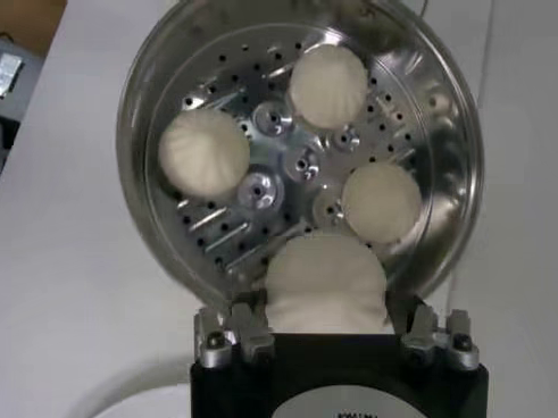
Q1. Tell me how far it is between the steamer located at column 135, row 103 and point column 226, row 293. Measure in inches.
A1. 6.5 inches

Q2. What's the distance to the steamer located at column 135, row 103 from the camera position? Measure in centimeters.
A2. 27.8 centimeters

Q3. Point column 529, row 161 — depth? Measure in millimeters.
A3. 576 millimeters

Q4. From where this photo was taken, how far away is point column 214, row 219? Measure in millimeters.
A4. 339 millimeters

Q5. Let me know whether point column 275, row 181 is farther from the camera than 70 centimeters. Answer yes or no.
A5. No

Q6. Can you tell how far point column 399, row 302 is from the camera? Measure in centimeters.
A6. 21.1 centimeters

